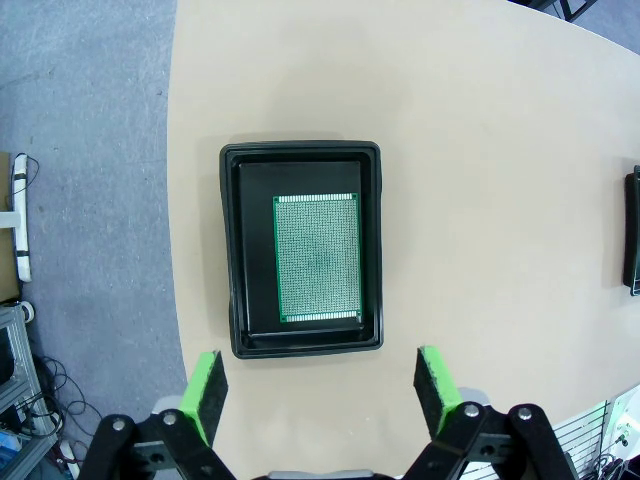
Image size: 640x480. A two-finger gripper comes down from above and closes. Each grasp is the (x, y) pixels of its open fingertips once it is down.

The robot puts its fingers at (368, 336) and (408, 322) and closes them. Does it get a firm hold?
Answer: No

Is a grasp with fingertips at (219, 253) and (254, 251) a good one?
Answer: Yes

